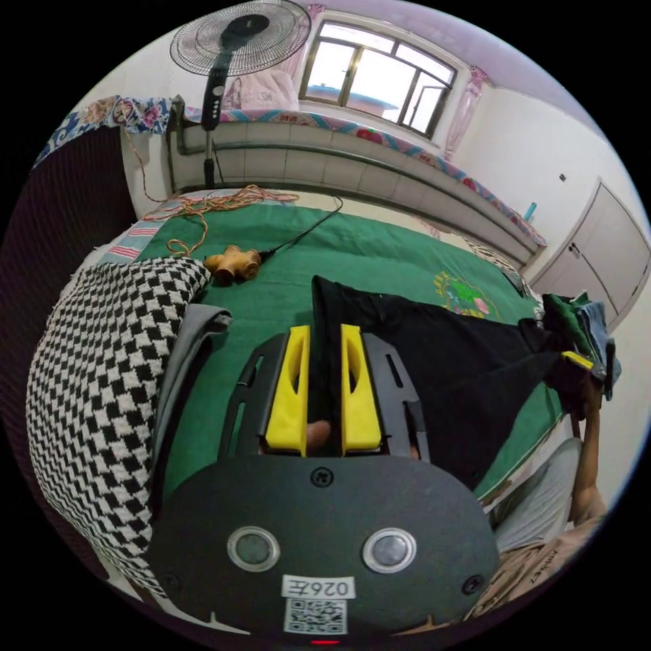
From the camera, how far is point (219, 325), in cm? Point (219, 325) sits about 21.8cm away.
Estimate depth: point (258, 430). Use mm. Point (258, 430) sits about 63mm away.
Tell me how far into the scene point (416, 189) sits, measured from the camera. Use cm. Roughly 89.4cm.
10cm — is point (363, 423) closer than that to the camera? Yep
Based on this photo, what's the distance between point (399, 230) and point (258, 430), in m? Approximately 0.633m.
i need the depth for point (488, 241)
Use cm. I'd say 120.8cm.
